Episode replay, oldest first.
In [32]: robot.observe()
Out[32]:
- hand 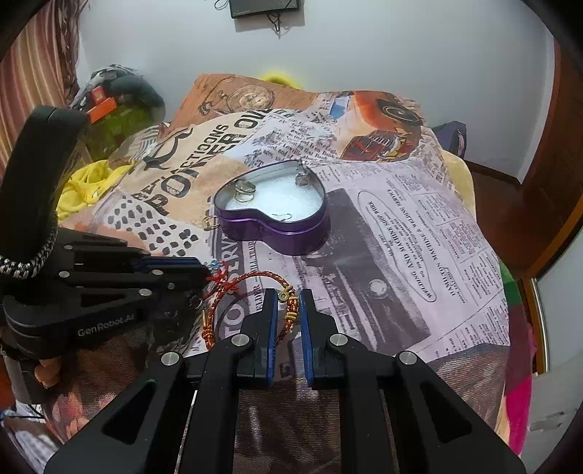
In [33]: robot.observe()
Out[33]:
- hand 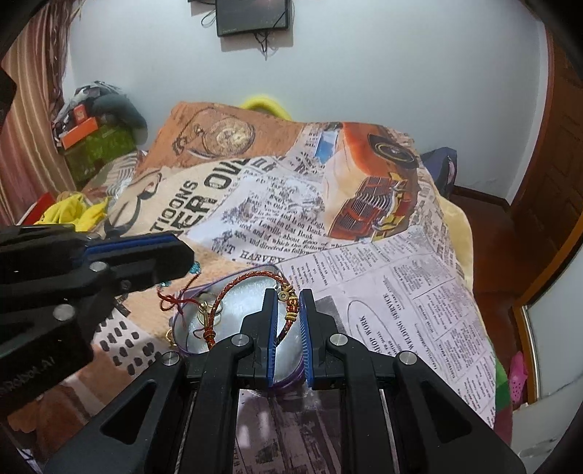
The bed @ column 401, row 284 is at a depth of 19.1 cm.
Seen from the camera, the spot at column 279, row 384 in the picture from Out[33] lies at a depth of 11.5 cm.
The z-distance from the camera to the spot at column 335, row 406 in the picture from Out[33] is 12.2 cm.
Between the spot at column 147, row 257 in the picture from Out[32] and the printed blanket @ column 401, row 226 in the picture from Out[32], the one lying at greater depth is the printed blanket @ column 401, row 226 in the picture from Out[32].
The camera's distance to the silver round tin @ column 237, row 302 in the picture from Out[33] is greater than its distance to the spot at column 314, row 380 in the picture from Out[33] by 11.2 cm.
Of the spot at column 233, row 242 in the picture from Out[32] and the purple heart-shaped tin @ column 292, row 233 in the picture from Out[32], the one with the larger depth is the spot at column 233, row 242 in the picture from Out[32].
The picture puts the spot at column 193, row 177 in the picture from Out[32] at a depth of 25.6 cm.
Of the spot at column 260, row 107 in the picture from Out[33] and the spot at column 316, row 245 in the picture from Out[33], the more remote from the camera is the spot at column 260, row 107 in the picture from Out[33].
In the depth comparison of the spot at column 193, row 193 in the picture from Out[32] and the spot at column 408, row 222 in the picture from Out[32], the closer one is the spot at column 408, row 222 in the picture from Out[32].
